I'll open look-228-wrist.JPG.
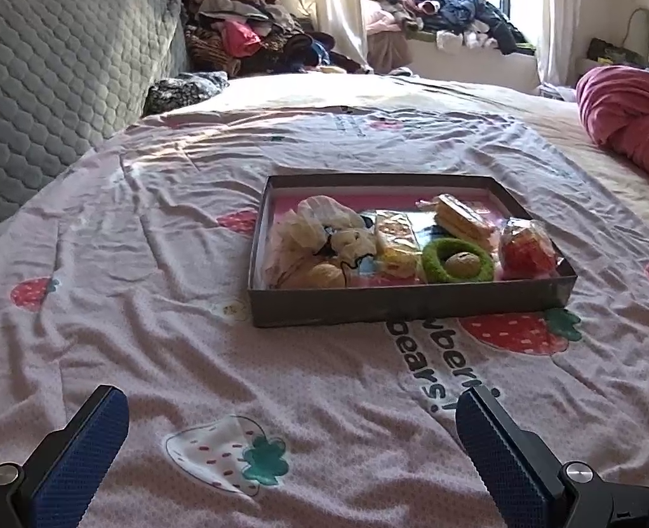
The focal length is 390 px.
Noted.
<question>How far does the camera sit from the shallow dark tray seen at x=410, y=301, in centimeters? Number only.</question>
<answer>31.3</answer>
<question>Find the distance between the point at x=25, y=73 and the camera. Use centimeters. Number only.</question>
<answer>55.5</answer>
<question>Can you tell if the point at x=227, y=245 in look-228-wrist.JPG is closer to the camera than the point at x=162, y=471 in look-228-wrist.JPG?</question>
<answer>no</answer>
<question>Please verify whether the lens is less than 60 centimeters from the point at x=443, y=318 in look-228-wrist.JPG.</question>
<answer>yes</answer>
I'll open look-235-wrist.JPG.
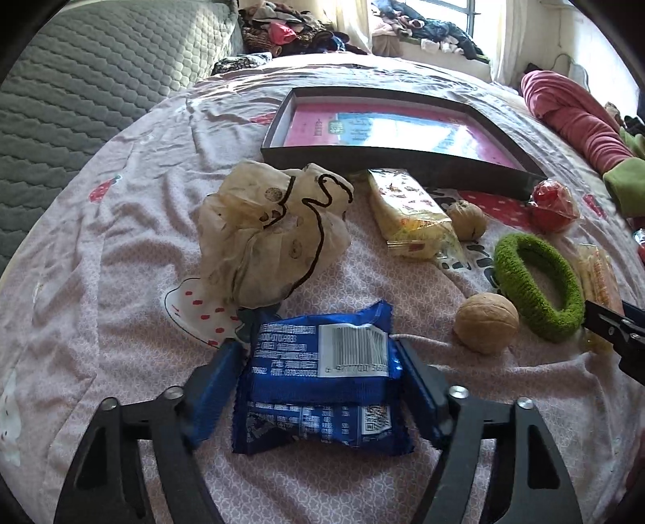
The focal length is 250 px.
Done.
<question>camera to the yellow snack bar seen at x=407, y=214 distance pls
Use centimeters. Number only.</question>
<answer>14.1</answer>
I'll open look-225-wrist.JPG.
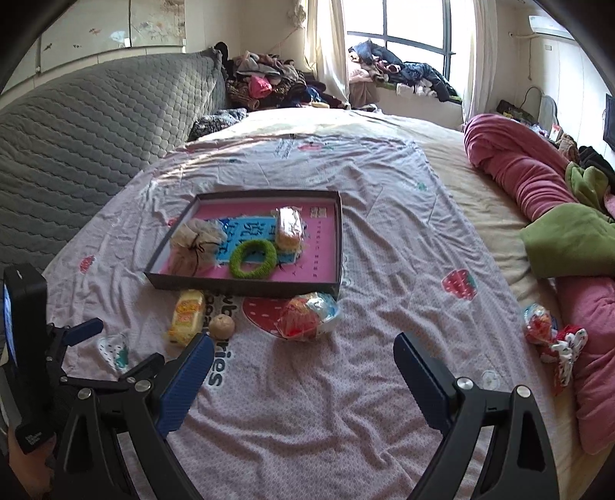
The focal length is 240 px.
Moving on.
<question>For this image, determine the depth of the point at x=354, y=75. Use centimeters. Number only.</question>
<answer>179.5</answer>
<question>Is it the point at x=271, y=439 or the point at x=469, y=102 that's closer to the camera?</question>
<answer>point at x=271, y=439</answer>
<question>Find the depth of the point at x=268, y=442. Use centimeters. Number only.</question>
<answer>17.8</answer>
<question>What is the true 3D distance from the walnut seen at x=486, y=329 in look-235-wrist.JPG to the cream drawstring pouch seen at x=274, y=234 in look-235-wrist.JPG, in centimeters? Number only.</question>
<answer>11.3</answer>
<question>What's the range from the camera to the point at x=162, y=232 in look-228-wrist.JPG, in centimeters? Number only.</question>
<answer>42.9</answer>
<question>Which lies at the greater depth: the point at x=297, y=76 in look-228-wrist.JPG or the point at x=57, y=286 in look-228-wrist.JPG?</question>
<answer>point at x=297, y=76 in look-228-wrist.JPG</answer>
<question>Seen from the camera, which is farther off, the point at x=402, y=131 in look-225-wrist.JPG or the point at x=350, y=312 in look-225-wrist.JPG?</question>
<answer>point at x=402, y=131 in look-225-wrist.JPG</answer>
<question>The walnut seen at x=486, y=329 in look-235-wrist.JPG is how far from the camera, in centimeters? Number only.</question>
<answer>9.6</answer>
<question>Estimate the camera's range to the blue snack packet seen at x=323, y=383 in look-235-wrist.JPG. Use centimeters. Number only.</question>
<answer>8.8</answer>
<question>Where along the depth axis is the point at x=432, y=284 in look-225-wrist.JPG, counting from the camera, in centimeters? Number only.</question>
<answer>30.8</answer>
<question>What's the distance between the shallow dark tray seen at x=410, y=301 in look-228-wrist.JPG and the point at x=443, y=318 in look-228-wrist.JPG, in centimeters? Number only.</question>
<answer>3.8</answer>
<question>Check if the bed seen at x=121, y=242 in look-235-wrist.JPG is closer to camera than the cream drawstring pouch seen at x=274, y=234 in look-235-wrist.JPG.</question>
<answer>no</answer>
